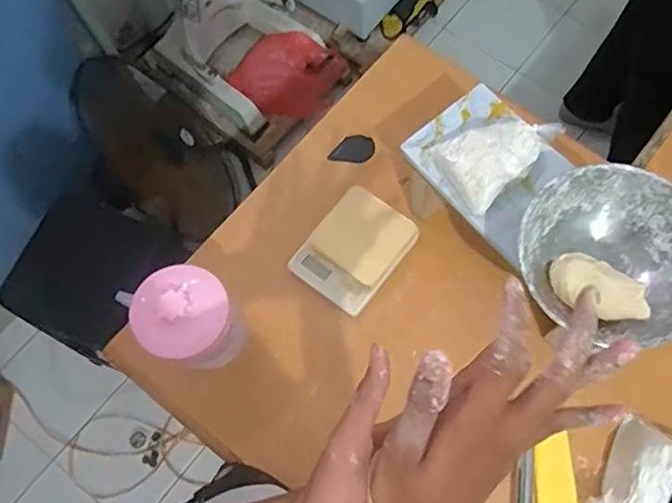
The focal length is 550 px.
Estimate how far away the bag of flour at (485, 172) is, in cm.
72.7
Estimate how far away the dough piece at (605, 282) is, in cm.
64.3
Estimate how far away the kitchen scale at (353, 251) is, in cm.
83.6
